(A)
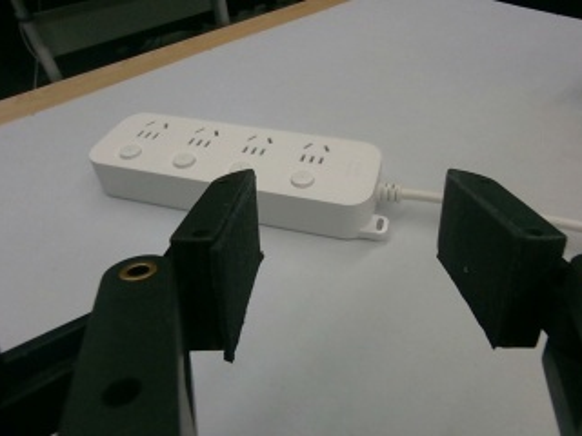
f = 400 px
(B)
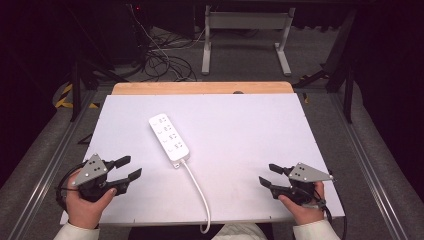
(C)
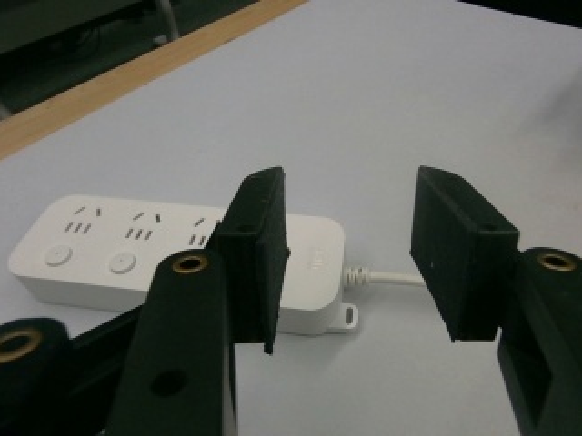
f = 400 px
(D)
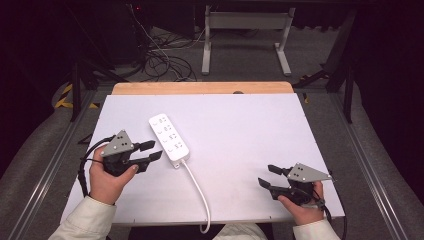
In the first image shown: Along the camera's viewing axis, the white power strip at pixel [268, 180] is 256 mm out.
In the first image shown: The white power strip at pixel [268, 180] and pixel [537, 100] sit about 291 mm from each other.
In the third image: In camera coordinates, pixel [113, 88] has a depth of 464 mm.
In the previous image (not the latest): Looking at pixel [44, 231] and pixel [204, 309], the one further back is pixel [44, 231].
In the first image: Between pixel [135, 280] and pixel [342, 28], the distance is 534 mm.
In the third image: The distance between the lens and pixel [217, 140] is 368 mm.
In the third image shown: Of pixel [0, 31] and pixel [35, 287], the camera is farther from pixel [0, 31].
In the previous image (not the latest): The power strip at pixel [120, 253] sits 248 mm from the camera.
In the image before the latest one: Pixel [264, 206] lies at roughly 93 mm from the camera.
